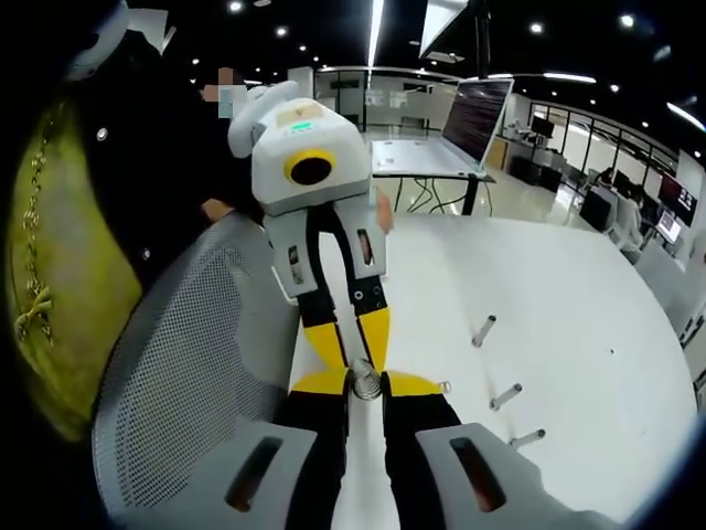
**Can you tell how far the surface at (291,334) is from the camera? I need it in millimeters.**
around 330 millimeters

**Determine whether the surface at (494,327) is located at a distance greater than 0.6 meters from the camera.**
no

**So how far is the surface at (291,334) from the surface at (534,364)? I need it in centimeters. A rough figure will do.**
around 37 centimeters

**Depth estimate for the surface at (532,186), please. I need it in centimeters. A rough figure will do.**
around 356 centimeters

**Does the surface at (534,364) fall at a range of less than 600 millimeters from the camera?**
yes

